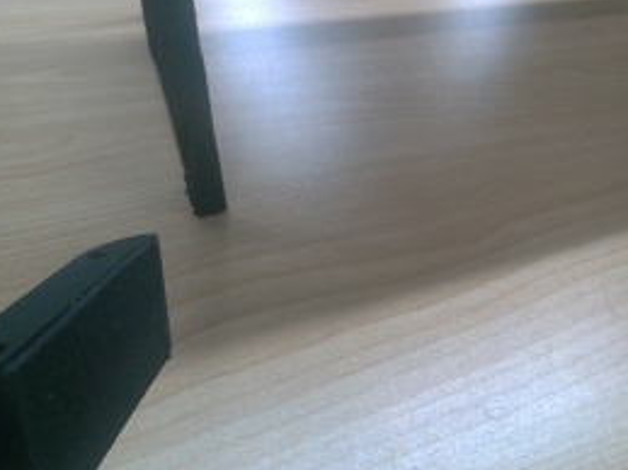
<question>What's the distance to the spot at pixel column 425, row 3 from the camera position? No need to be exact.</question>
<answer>39 centimeters.</answer>
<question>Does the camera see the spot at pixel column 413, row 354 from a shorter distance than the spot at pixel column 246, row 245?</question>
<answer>Yes.</answer>
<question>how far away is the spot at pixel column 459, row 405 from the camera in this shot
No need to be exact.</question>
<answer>17 centimeters.</answer>
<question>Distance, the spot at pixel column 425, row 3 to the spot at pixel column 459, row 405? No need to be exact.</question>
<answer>32 centimeters.</answer>
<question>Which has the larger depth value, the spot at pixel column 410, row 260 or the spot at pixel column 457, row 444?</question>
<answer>The spot at pixel column 410, row 260.</answer>
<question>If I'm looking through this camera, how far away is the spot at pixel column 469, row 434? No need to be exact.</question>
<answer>16 centimeters.</answer>
